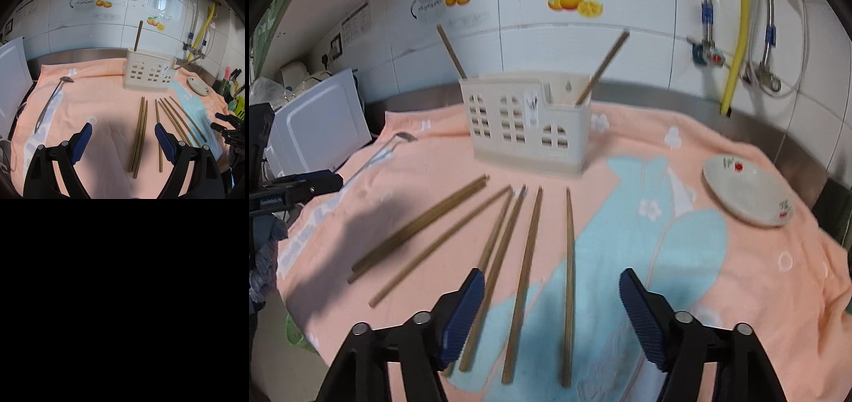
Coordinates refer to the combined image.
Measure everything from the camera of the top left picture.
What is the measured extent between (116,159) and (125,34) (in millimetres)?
438

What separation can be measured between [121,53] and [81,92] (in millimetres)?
232

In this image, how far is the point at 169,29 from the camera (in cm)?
33.6

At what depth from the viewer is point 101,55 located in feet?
1.177

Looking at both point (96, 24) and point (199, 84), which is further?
point (199, 84)

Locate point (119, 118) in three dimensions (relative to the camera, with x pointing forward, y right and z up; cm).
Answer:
(25.0, -0.9, -5.2)

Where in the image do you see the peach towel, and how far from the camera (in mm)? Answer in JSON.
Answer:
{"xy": [95, 95], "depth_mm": 299}

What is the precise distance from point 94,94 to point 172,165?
1.009 ft

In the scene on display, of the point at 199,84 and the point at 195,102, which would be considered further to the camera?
the point at 199,84

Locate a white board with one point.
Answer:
(12, 73)

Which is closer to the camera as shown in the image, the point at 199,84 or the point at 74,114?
the point at 74,114

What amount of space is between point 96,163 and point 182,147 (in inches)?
6.56

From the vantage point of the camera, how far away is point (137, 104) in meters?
0.298

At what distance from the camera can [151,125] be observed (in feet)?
0.802

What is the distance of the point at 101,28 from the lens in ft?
0.968

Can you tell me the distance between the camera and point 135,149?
0.189 metres

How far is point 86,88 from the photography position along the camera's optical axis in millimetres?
317

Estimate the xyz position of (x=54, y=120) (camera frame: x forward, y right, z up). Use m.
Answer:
(0.196, -0.182, -0.056)

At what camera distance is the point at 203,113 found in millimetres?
304

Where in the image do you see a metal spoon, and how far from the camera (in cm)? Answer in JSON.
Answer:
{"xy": [45, 109], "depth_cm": 20.8}
